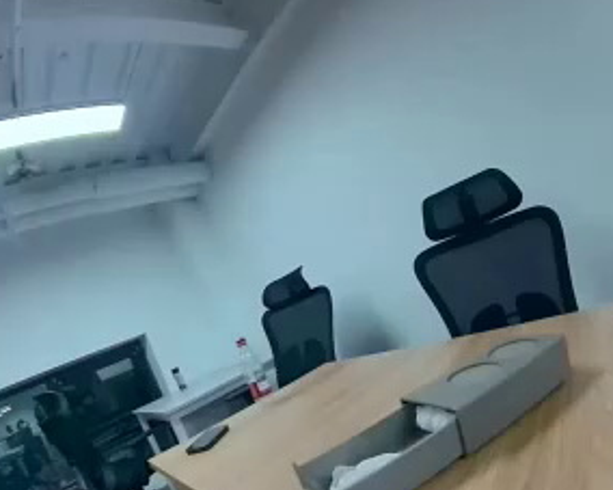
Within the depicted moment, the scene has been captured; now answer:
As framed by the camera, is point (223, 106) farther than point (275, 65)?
Yes

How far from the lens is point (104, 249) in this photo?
2707mm

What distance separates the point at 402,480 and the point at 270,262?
7.658 ft

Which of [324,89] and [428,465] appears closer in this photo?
[428,465]

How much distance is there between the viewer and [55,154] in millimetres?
2353

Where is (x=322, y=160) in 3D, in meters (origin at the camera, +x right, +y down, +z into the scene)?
(0.105, -0.516, 2.141)

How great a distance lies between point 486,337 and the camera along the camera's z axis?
815 millimetres

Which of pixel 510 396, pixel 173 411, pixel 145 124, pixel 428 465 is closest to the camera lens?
pixel 428 465

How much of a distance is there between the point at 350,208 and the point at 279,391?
1282 millimetres

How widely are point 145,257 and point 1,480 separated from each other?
2444 mm

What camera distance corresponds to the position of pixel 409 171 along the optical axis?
1804mm

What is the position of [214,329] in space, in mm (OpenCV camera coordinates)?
(-872, 788, 3008)

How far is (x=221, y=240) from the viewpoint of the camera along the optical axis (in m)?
2.987

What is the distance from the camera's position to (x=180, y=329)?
2.815 metres

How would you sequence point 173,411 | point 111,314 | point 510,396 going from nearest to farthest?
point 510,396
point 173,411
point 111,314

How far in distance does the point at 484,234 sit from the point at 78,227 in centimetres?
305.8

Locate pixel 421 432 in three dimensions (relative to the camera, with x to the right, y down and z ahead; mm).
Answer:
(180, 252, 422)

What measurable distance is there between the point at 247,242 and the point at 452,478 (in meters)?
2.536

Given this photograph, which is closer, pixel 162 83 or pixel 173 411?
pixel 173 411

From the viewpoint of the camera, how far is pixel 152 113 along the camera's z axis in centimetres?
265.5

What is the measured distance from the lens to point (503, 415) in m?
0.365

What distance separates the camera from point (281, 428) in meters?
0.669

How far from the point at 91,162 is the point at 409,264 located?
2796 millimetres
